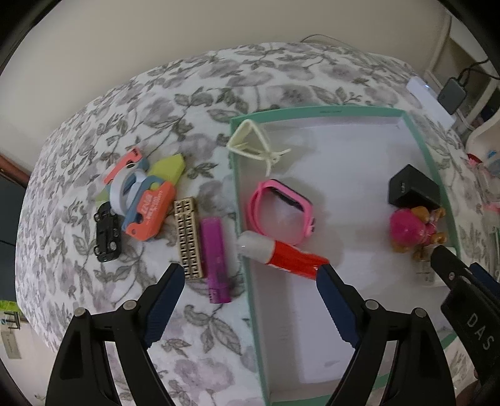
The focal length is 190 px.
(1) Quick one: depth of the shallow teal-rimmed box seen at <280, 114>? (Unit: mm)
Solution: 187 mm.
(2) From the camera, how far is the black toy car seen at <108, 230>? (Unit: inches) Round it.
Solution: 7 in.
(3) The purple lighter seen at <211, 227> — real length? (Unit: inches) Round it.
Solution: 3 in.
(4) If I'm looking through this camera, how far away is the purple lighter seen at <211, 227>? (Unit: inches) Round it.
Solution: 7 in.
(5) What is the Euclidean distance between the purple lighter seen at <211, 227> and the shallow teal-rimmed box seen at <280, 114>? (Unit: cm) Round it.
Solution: 14 cm.
